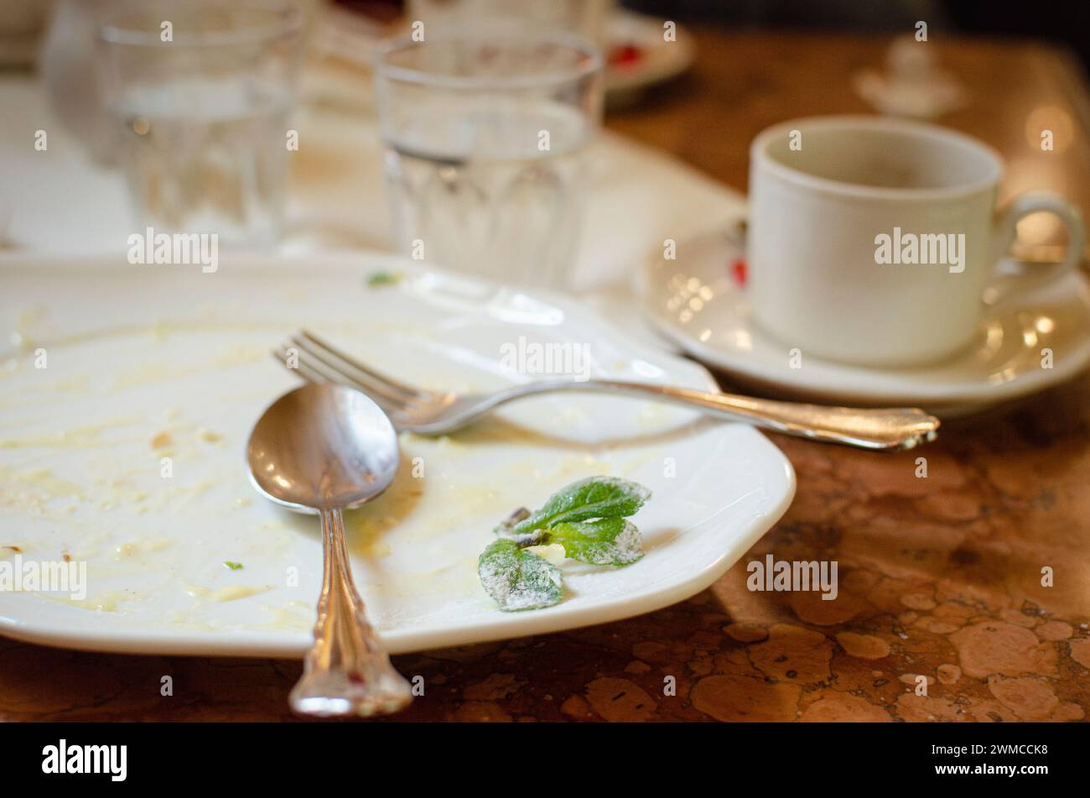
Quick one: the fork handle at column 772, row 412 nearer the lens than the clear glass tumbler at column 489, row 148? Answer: yes
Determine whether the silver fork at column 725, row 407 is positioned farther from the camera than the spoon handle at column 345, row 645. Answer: yes
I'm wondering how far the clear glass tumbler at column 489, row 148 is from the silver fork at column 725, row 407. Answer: Estimated: 189 millimeters.
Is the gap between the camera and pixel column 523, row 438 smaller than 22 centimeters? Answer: no
